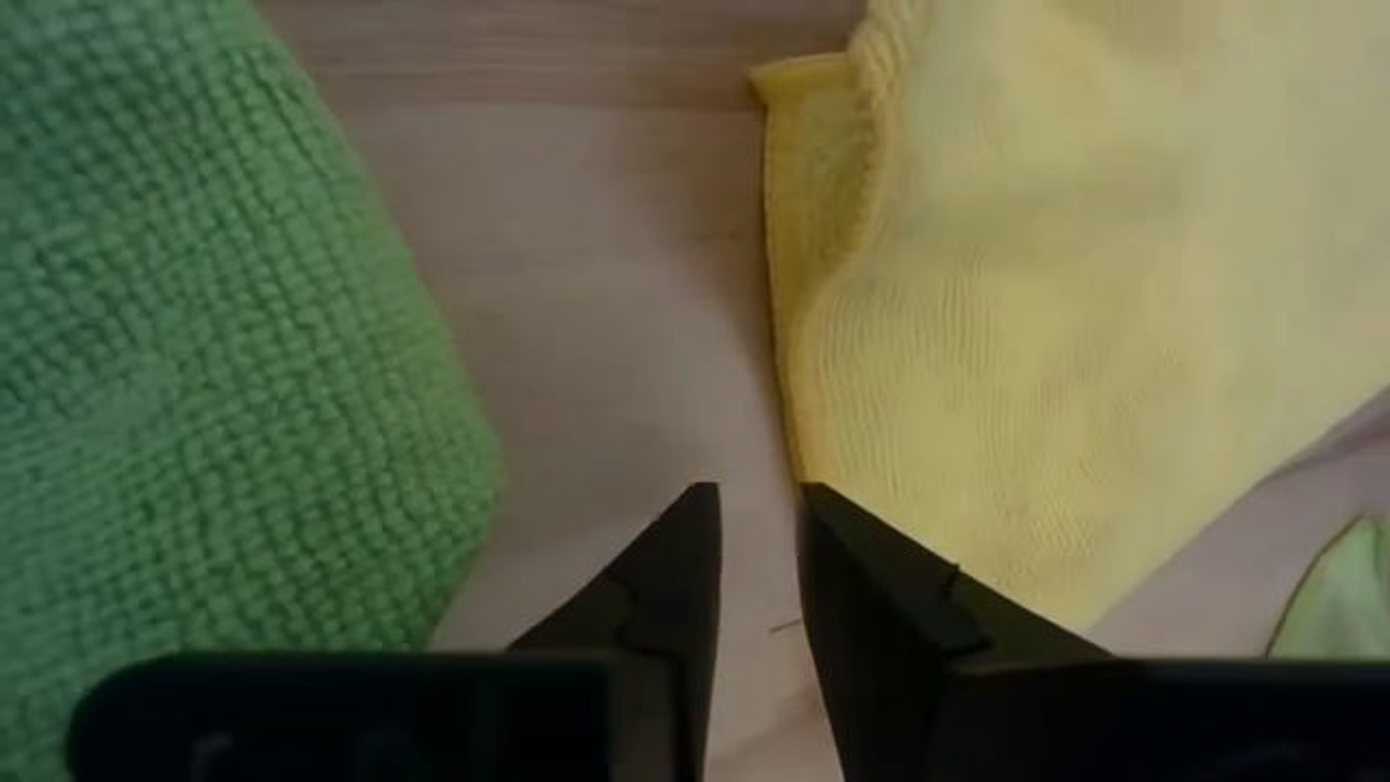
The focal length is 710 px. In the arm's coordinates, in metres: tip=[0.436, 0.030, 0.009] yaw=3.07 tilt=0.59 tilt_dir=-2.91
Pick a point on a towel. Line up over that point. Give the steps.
Towel: pixel (248, 452)
Going straight down, the gripper lands at: (733, 505)
Gap right in the image: about -0.066 m
Gap up in the image: about 0.018 m
Image right, in the arm's axes = (cos(yaw), sin(yaw)) = (cos(3.07), sin(3.07)) = (-0.997, 0.072)
Image up, in the arm's axes = (-sin(yaw), cos(yaw)) = (-0.072, -0.997)
Move = gap right * image right + gap up * image up = -0.066 * (-0.997, 0.072) + 0.018 * (-0.072, -0.997) = (0.065, -0.023) m
New position = tip + move = (0.436, 0.030) + (0.065, -0.023) = (0.501, 0.007) m
Distance to move = sqrt(0.065^2 + (-0.023)^2) = 0.069 m
Lined up already (within 0.02 m)? 0.069 >= 0.02, so no
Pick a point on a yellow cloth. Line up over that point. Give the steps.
Yellow cloth: pixel (1078, 174)
Going straight down, the gripper lands at: (733, 505)
Gap right in the image: about 0.083 m
Gap up in the image: about 0.057 m
Image right, in the arm's axes = (cos(yaw), sin(yaw)) = (cos(3.07), sin(3.07)) = (-0.997, 0.072)
Image up, in the arm's axes = (-sin(yaw), cos(yaw)) = (-0.072, -0.997)
Move = gap right * image right + gap up * image up = 0.083 * (-0.997, 0.072) + 0.057 * (-0.072, -0.997) = (-0.087, -0.051) m
New position = tip + move = (0.436, 0.030) + (-0.087, -0.051) = (0.349, -0.021) m
Distance to move = sqrt((-0.087)^2 + (-0.051)^2) = 0.101 m
Lined up already (within 0.02 m)? 0.101 >= 0.02, so no
